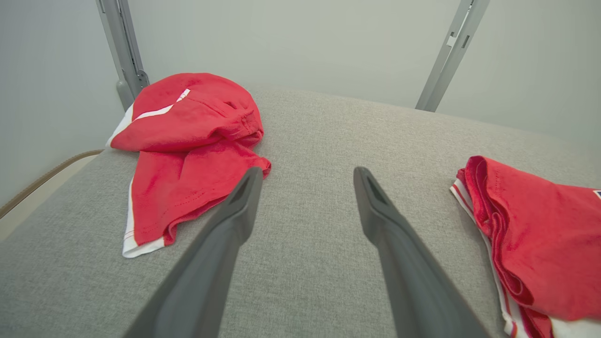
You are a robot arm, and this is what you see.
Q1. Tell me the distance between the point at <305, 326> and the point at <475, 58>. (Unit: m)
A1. 0.853 m

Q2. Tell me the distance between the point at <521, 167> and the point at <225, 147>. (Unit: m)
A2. 0.415 m

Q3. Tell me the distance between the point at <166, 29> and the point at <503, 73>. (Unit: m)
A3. 1.066 m

